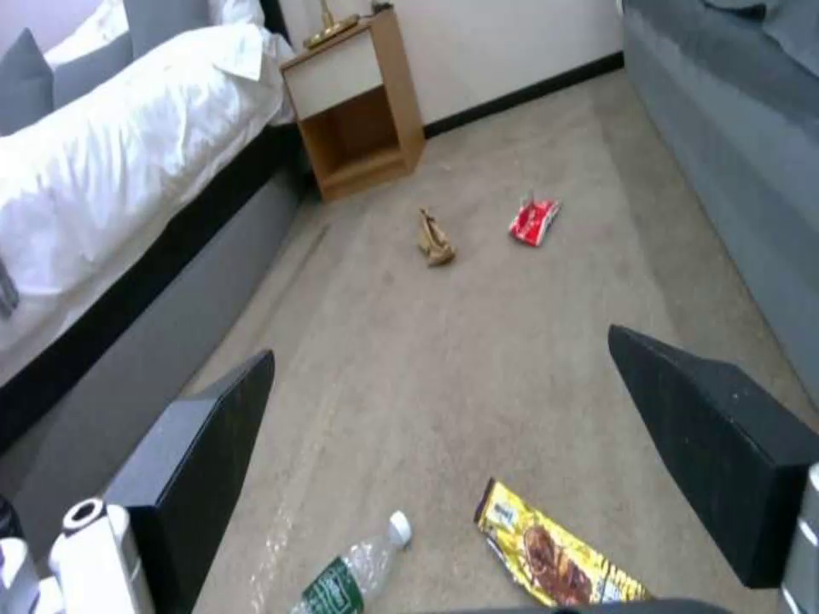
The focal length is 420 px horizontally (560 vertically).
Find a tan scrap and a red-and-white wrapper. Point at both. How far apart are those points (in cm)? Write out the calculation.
Tan scrap: at (434, 240), depth ≈ 109.8 cm
Red-and-white wrapper: at (534, 221), depth ≈ 101.0 cm
Offset across the image ≈ 23.6 cm
Depth offset = 109.8 − 101.0 = 8.8 cm
Total distance = √(offset across the image² + depth offset²) = √(23.6² + 8.8²) = 25.2 cm
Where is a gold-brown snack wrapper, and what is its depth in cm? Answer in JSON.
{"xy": [554, 558], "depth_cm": 47.8}
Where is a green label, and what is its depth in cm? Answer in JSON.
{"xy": [344, 574], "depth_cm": 49.9}
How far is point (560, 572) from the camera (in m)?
0.466
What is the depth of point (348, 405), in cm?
82.0
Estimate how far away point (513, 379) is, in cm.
71.0
